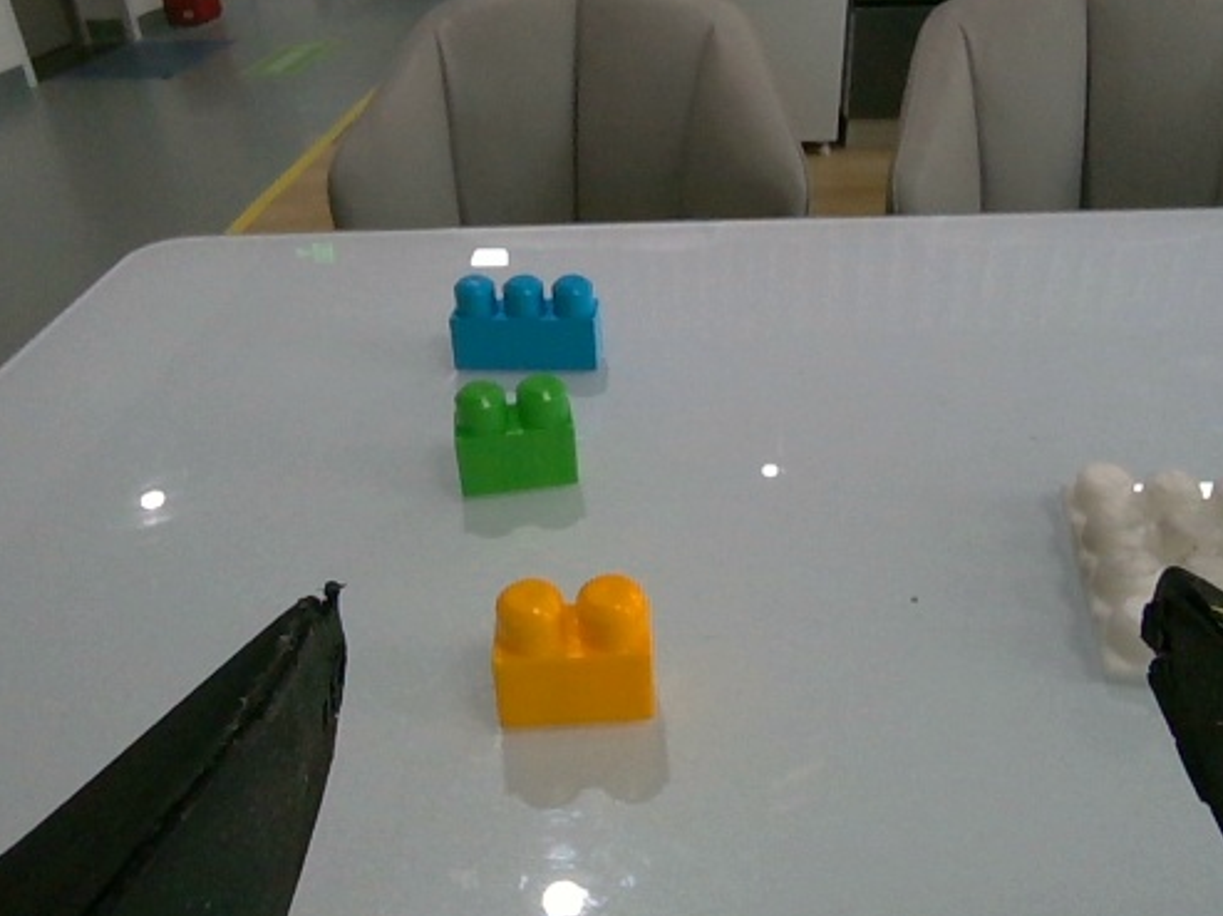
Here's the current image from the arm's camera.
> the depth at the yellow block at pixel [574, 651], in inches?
15.2 in, roughly.
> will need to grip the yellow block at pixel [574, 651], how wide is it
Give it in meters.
It's about 0.063 m across.
